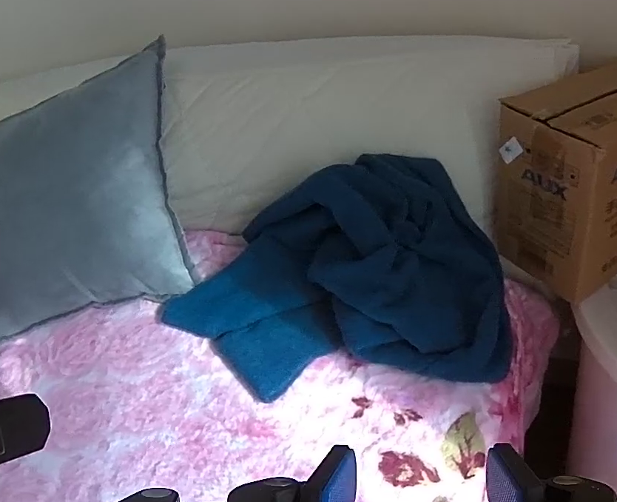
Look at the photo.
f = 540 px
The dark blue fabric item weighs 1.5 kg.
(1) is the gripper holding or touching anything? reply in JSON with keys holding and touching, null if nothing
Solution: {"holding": null, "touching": null}
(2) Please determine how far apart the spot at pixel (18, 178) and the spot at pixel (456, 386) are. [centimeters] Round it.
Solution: 72 centimetres
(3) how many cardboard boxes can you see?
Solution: Just one
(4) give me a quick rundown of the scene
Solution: A crumpled dark blue fabric item, like a towel or blanket, lies on a pink floral cover. There's a grey cushion on the left, a pale padded backing behind, and a brown AUX box on the right. Parts of the gripper show along the bottom edge.
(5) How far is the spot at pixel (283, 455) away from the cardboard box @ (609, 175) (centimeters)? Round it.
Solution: 45 centimetres
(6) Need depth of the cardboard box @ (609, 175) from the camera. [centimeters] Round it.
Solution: 50 centimetres
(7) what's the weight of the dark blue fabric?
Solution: The dark blue fabric weighs 1.5 kg.
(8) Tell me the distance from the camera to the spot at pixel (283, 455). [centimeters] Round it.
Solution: 56 centimetres
